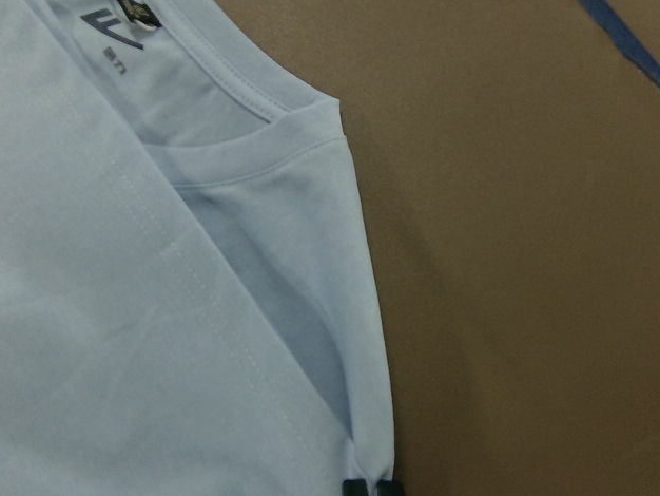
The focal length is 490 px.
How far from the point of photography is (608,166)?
193 millimetres

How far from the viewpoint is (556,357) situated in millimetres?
179

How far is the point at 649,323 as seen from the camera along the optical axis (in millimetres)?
180

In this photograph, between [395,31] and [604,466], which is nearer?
[604,466]

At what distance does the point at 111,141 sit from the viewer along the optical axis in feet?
0.660

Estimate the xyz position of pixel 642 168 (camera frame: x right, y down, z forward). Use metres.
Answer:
(0.124, -0.032, 0.192)

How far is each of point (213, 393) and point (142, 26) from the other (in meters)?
0.159

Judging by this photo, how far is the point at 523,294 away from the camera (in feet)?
0.604

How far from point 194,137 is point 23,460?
0.137m

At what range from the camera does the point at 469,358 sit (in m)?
0.180

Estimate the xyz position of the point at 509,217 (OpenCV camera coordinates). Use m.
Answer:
(0.070, -0.012, 0.190)

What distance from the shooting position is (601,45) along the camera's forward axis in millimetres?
204

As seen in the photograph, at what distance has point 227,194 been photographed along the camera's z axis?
19.6 centimetres

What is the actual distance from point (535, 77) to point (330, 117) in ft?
0.286

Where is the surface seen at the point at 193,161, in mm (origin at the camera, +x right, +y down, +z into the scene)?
(-56, -35, 200)

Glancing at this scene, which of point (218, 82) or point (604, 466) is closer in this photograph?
point (604, 466)

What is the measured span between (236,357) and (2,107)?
0.487ft

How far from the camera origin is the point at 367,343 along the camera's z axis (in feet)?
0.567

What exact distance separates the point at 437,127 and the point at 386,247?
5.5cm

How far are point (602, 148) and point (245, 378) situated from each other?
6.52 inches

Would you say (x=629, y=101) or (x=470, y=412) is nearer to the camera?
(x=470, y=412)
